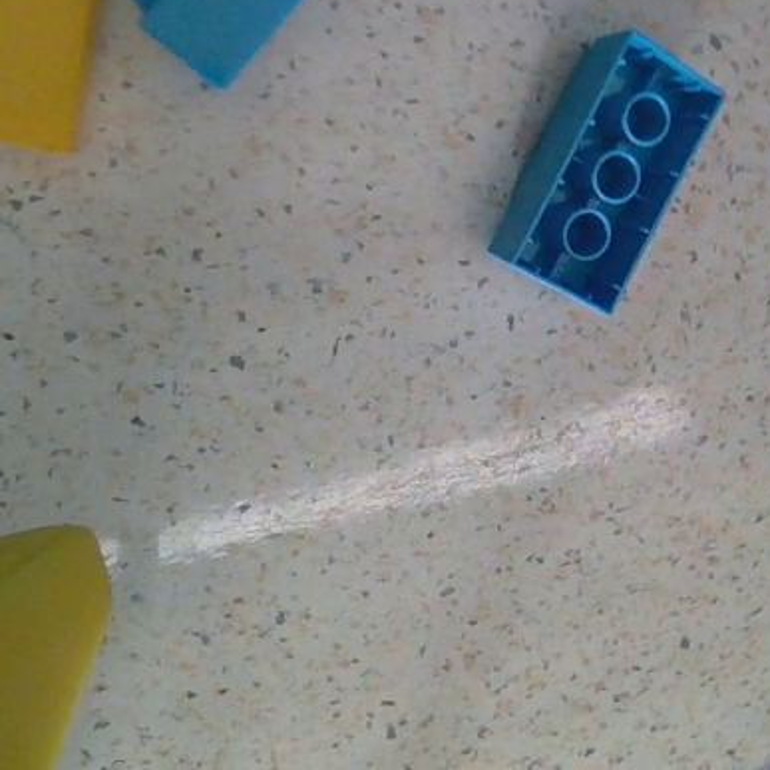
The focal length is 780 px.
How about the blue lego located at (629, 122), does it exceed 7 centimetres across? no
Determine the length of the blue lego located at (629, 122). around 6.4 centimetres
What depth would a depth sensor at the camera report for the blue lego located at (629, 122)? around 19.8 centimetres
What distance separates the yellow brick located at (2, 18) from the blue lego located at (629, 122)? around 14.1 centimetres
